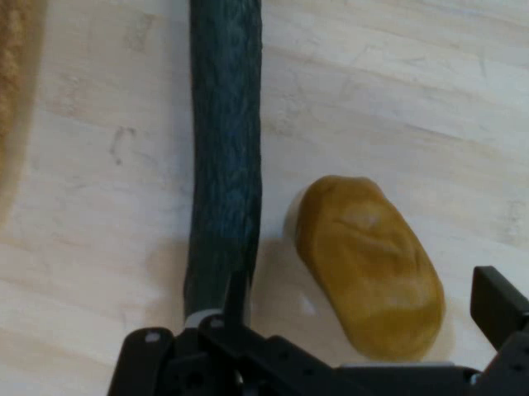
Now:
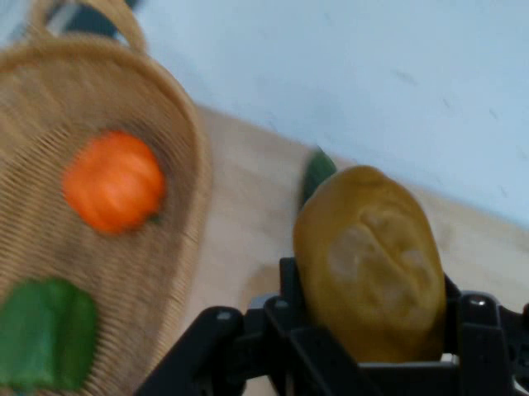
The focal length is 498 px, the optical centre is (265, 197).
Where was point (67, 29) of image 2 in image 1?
out of view
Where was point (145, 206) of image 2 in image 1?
out of view
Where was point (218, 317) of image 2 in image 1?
on the gripper
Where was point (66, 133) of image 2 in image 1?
out of view
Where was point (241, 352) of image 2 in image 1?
moved
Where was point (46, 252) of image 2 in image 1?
out of view
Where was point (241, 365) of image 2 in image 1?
moved
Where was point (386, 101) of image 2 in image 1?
out of view
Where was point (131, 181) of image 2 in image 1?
out of view
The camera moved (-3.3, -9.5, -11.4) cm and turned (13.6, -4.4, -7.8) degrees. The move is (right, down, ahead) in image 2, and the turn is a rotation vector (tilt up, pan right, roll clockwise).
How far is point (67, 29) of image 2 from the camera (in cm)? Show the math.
Same point in image 1: out of view, so can't triangulate
Depth ≈ 56.6 cm
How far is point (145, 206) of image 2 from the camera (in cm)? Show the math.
Same point in image 1: out of view, so can't triangulate
Depth ≈ 41.0 cm
